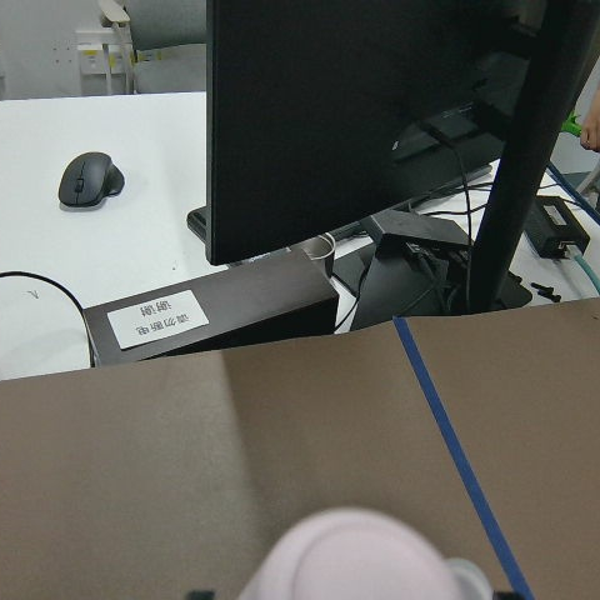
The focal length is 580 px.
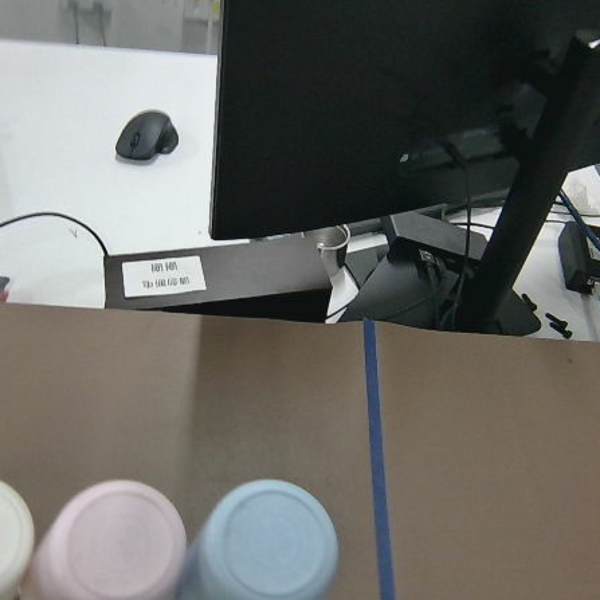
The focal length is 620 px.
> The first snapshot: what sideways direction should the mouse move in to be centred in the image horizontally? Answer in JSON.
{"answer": "right"}
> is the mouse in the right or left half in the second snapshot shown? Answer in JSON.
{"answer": "left"}
